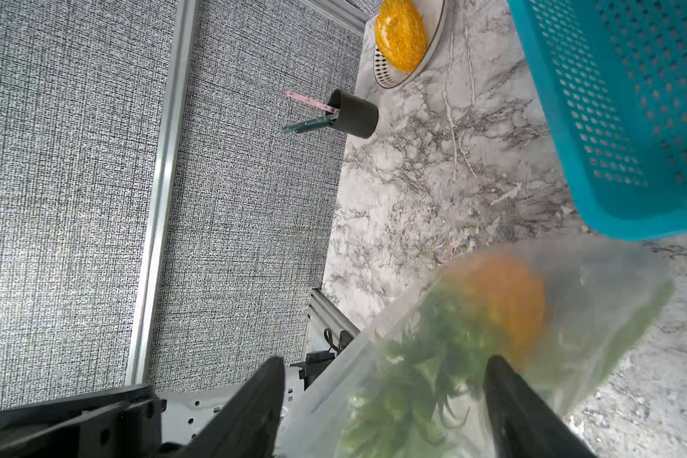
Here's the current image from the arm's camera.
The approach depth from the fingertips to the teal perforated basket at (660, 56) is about 23.5 cm.
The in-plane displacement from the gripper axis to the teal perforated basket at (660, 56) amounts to 25.5 cm to the right and 9.5 cm up.
